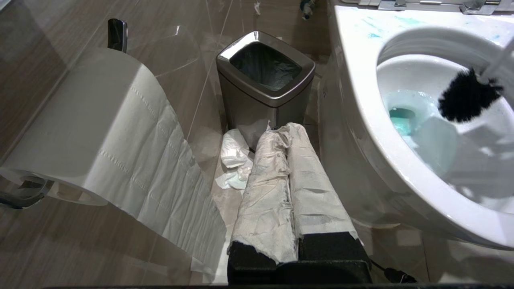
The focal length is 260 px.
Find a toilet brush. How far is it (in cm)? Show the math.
Position in the image: (466, 96)
Opposite edges: (472, 68), (493, 101)
Apparent span = sqrt((493 - 472)**2 + (101 - 68)**2) = 39 px
Actual span ~ 8.2 cm
Distance = focal length * actual span / apparent span = 260 * 8.2 / 39 = 54.7 cm
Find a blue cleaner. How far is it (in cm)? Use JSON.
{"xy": [401, 121], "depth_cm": 67.1}
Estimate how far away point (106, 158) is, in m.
0.17
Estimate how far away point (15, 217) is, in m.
0.20
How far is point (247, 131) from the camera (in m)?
0.81
